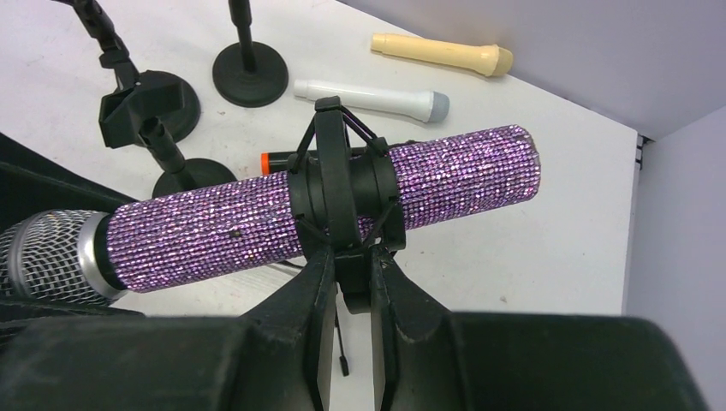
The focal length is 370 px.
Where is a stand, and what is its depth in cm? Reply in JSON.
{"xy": [248, 68], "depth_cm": 53.7}
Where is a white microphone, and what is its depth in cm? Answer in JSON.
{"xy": [419, 104], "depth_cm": 54.9}
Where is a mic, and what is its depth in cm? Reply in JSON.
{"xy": [180, 239], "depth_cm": 14.9}
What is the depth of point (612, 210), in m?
0.59
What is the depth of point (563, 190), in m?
0.59
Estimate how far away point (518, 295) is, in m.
0.52
